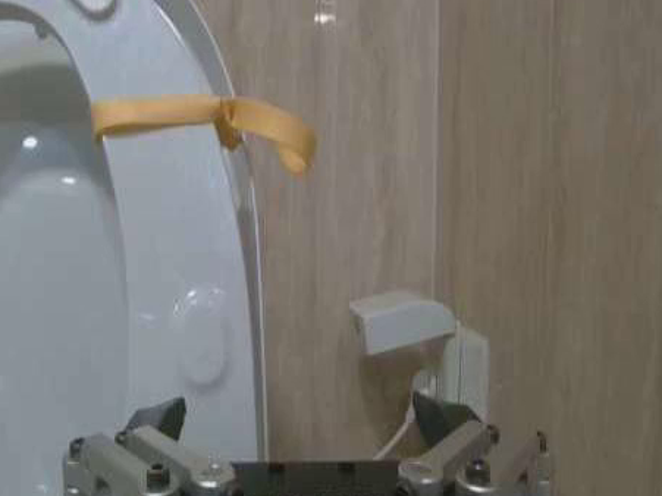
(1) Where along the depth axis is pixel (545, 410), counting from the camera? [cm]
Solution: Around 45.9cm
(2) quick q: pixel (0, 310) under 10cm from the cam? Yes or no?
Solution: No
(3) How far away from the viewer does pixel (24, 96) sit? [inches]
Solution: Around 13.4in
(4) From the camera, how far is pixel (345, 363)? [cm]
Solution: Around 54.9cm
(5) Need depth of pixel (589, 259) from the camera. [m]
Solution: Around 0.408m
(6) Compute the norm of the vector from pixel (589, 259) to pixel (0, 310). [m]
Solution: Around 0.471m
